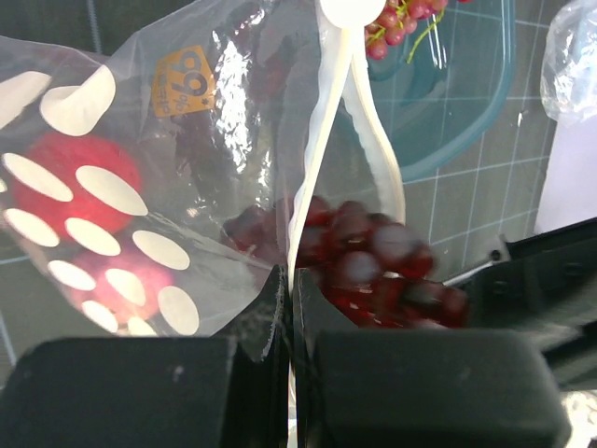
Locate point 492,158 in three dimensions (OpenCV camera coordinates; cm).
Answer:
(32.1, -11.3, 60.3)

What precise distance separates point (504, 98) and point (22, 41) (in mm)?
475

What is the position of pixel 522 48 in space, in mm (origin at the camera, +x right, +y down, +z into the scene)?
(348, -277, 563)

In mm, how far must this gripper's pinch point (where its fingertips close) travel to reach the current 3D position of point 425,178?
427

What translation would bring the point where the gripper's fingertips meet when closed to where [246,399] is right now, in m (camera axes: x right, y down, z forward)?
(-0.003, 0.003, -0.104)

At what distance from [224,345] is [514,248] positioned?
0.203 meters

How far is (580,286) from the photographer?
15.2cm

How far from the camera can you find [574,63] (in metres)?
0.557

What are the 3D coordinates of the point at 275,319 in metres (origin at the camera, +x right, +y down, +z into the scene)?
(-0.006, 0.022, 0.088)

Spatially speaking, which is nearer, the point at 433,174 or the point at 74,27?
the point at 74,27

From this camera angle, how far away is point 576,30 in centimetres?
53.6

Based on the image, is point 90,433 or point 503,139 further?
point 503,139

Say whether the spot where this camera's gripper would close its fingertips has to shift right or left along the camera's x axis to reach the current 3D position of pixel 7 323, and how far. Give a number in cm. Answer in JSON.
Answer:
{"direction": "left", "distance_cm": 23.0}

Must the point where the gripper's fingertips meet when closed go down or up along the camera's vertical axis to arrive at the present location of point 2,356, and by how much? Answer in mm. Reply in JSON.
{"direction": "down", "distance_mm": 87}

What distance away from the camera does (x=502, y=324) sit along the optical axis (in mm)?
161

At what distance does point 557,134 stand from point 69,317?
84.0cm

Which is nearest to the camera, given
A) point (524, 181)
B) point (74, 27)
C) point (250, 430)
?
point (250, 430)

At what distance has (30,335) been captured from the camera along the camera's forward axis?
0.301 metres

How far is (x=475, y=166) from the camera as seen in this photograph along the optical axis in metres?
0.582

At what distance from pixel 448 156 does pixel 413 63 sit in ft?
0.426

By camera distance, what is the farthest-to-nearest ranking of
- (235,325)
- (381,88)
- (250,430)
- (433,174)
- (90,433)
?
(433,174) > (381,88) > (235,325) > (250,430) > (90,433)

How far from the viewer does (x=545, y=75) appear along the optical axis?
589 millimetres

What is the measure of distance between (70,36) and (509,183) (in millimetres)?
677

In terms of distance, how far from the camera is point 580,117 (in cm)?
58.5

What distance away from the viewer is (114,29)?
0.273 meters

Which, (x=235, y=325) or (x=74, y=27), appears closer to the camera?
(x=235, y=325)

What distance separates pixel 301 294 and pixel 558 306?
4.70 inches
